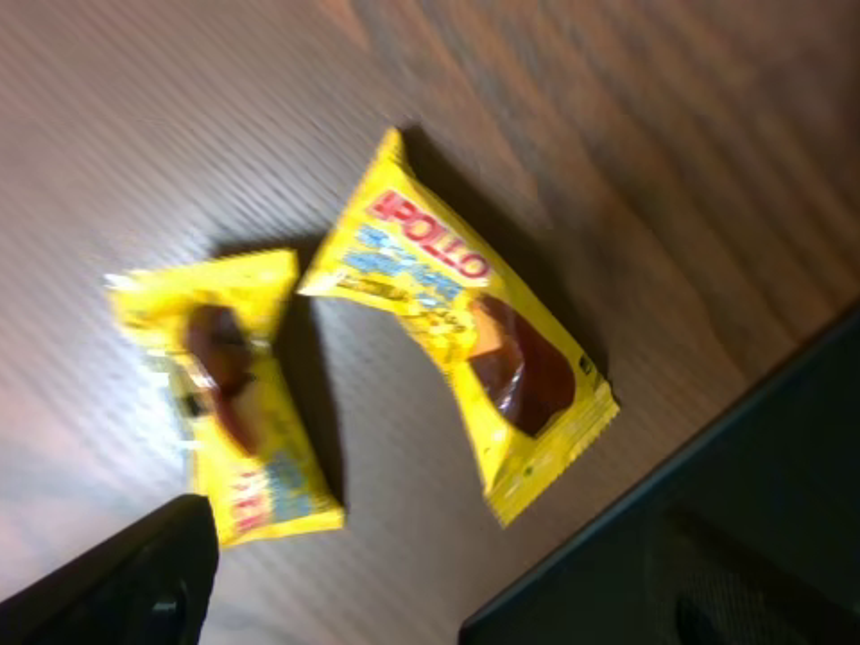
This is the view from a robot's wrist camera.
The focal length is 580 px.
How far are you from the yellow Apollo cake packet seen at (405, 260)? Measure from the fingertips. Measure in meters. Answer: 0.085 meters.
